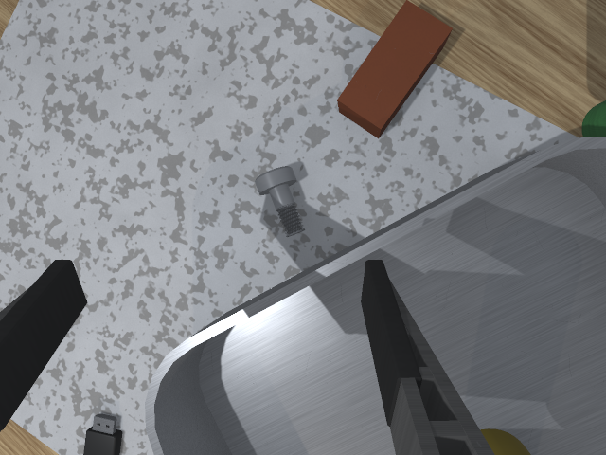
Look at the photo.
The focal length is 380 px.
range the block at <393, 68> to pixel <145, 367> ... 22.9 cm
the plug at <103, 436> to the bolt at <281, 196> straight line ... 18.7 cm
pixel <100, 403> vs the bolt at <281, 196> closest ... the bolt at <281, 196>
sensor-to-plug at <103, 436> distance ... 23.9 cm
camera range to the block at <393, 68> ... 19.8 cm
pixel <496, 236> camera depth ... 21.0 cm
